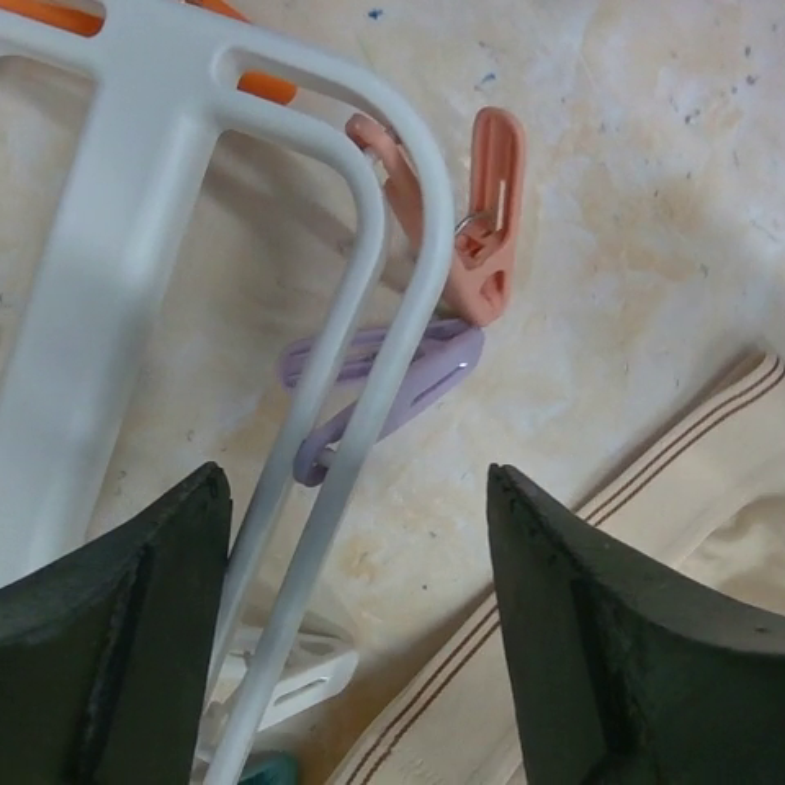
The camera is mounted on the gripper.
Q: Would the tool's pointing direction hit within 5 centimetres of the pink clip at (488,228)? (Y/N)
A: Y.
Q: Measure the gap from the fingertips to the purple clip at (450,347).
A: 5.8 centimetres.
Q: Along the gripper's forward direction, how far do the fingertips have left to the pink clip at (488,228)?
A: 7.2 centimetres.
